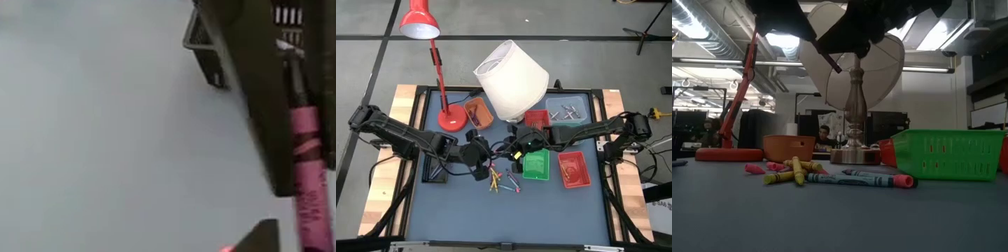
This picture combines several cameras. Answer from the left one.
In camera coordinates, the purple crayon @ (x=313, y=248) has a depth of 9.5 centimetres.
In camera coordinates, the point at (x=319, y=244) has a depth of 9.5 centimetres.
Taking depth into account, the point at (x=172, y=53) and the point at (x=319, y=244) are 35.4 centimetres apart.
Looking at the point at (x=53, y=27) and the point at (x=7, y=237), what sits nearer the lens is the point at (x=7, y=237).
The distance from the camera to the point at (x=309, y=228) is 9.5 centimetres.
